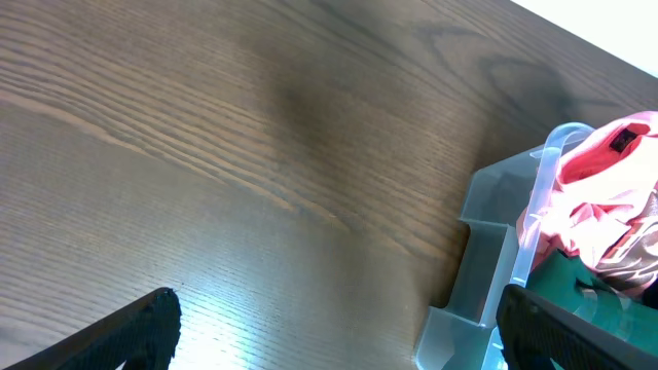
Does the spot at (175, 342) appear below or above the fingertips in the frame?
below
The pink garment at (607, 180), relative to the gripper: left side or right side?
right
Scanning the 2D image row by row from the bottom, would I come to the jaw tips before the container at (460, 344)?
no
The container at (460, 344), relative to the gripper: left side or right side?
right
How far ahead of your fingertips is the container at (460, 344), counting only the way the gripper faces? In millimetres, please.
137
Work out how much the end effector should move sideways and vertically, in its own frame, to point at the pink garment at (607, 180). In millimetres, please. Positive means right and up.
[204, -31]
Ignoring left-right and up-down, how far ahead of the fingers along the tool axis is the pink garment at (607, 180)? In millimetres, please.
150
